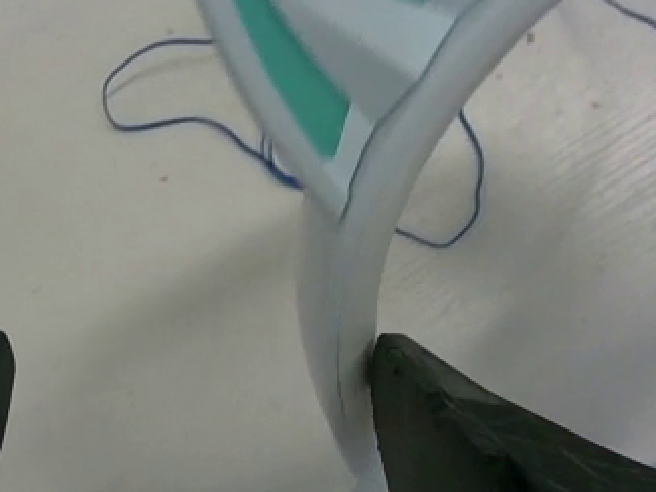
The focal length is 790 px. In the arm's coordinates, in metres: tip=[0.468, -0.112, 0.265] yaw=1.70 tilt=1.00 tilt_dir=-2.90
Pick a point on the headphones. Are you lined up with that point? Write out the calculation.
Headphones: pixel (362, 15)
Spot straight below the gripper: (290, 348)
Error right in the picture ≈ 0.034 m
Error up in the picture ≈ 0.049 m
Picture right, in the arm's axes = (cos(yaw), sin(yaw)) = (cos(1.70), sin(1.70)) = (-0.129, 0.992)
Picture up, in the arm's axes = (-sin(yaw), cos(yaw)) = (-0.992, -0.129)
Move = error right × picture right + error up × picture up = 0.034 × (-0.129, 0.992) + 0.049 × (-0.992, -0.129) = (-0.053, 0.027) m
Goal = tip + move = (0.468, -0.112) + (-0.053, 0.027) = (0.415, -0.085) m
Length of the move = √((-0.053)² + 0.027²) = 0.059 m
Lined up (within 0.02 m)? 0.059 ≥ 0.02, so no
